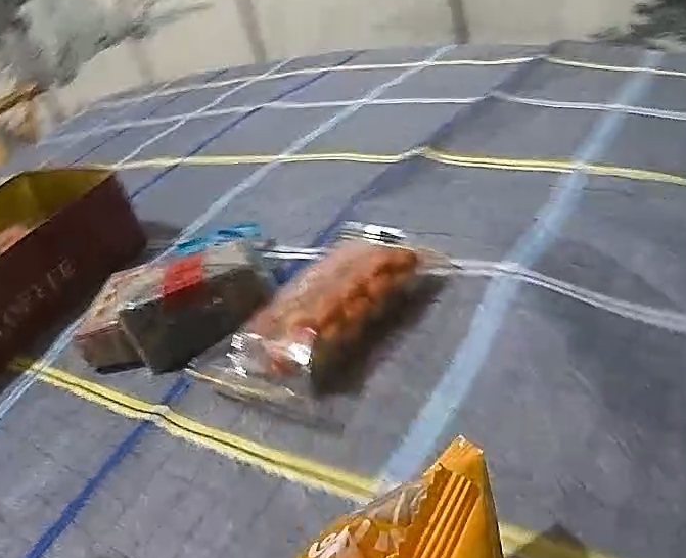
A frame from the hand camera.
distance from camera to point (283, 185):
38.8 cm
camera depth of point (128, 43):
166.5 cm
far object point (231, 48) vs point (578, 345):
Point (231, 48)
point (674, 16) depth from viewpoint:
86.6 cm
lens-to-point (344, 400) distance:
21.2 cm
